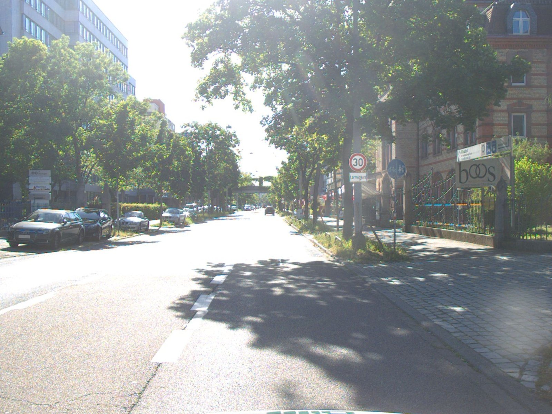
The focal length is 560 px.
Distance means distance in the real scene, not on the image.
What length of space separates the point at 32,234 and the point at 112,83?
97.1 feet

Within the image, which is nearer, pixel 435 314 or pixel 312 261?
pixel 435 314

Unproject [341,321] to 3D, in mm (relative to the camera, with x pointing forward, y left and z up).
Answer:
(7579, -896, -1487)

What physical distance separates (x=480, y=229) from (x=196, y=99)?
11.9 m

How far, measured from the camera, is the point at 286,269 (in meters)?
14.0

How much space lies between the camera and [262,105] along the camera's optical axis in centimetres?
2336

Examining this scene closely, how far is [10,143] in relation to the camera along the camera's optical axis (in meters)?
42.5

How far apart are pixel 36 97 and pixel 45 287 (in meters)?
36.1

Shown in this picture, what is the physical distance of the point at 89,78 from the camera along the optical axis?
1782 inches

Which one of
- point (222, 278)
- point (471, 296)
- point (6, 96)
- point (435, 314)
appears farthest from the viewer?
point (6, 96)

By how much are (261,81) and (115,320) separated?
1947cm

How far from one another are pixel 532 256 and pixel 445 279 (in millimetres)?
4290

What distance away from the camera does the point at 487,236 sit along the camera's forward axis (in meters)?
18.0

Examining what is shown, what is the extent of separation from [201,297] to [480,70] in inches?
467

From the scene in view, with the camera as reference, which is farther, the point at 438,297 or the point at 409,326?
the point at 438,297

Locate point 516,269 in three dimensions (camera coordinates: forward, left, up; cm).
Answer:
(1187, -514, -127)

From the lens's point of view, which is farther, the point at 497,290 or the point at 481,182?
the point at 481,182

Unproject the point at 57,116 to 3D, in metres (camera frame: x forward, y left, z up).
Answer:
(46.33, 18.16, 7.16)

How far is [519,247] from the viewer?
15.7 meters

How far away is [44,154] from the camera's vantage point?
147 ft

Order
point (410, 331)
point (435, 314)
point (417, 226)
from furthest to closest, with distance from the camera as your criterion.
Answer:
point (417, 226) → point (435, 314) → point (410, 331)

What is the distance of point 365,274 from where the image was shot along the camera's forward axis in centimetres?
1277

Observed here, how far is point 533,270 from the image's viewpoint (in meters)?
11.8
